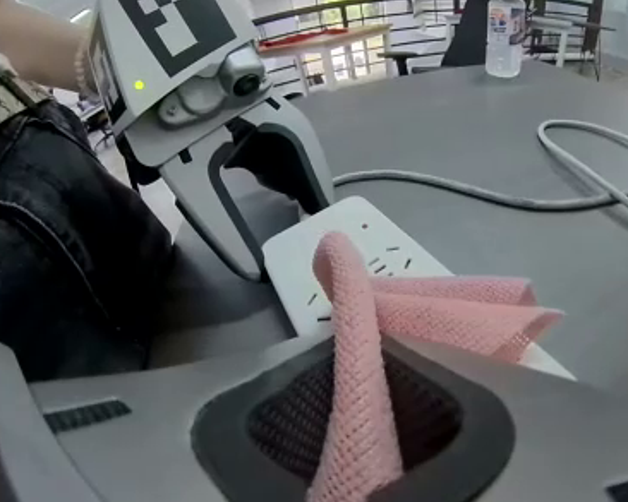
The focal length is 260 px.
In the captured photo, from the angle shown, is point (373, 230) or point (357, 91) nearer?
point (373, 230)

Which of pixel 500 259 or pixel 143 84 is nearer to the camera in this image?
pixel 143 84

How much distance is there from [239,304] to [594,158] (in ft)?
1.26

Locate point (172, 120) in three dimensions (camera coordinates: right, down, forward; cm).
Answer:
(-8.3, -6.9, 12.8)

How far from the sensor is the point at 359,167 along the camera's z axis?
0.26m

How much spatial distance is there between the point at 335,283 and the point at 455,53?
1503 millimetres

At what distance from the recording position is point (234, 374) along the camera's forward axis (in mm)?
76

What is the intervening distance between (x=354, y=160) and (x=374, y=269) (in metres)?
0.18

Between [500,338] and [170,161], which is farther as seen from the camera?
[170,161]

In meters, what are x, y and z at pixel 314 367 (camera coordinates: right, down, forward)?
(0.000, 0.038, 0.083)

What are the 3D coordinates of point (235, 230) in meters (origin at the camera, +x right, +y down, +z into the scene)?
(-0.049, -0.012, 0.162)

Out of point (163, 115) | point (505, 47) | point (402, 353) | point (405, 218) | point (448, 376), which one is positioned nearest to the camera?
point (448, 376)

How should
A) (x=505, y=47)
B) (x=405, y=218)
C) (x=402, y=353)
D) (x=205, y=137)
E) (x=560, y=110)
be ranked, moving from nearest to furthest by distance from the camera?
(x=402, y=353), (x=205, y=137), (x=405, y=218), (x=560, y=110), (x=505, y=47)

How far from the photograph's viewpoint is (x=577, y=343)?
10.0 cm

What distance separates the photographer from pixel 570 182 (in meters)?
0.16

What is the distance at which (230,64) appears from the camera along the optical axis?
0.12 meters

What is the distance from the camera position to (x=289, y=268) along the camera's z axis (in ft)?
0.53

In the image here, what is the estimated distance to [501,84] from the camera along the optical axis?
0.33m

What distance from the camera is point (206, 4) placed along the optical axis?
101mm

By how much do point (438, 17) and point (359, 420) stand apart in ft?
12.41

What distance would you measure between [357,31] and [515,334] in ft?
6.11

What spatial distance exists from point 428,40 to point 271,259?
3.48 meters

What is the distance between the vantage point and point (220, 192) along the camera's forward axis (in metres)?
0.16
